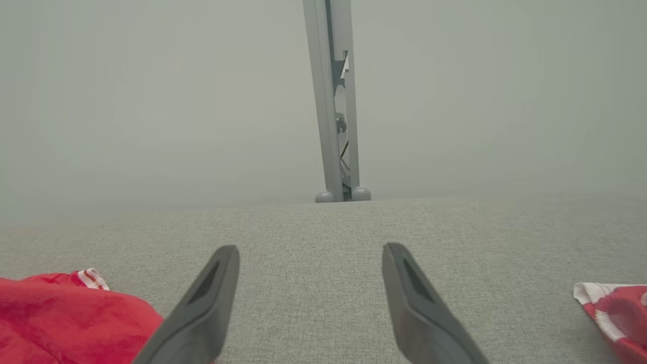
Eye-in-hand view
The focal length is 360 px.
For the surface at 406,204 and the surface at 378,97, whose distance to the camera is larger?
The surface at 378,97.

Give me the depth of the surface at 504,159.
Around 69.9 cm.

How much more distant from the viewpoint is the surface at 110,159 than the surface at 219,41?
Around 10.4 cm.

